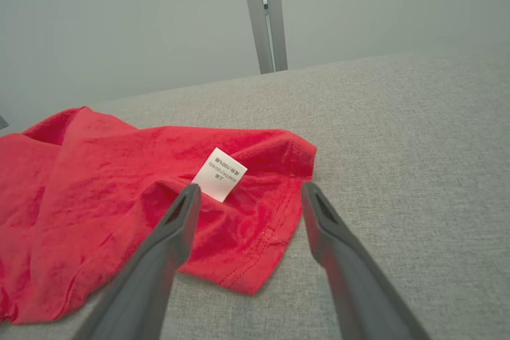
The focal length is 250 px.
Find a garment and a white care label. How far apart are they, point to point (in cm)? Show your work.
Garment: at (56, 200), depth ≈ 18.7 cm
White care label: at (222, 172), depth ≈ 16.8 cm
Offset across the image ≈ 12.9 cm
Depth offset = 18.7 - 16.8 = 1.9 cm
Straight-line distance = √(offset across the image² + depth offset²) = √(12.9² + 1.9²) = 13.0 cm
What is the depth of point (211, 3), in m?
0.58
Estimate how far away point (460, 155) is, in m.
0.18
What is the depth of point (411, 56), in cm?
32.5
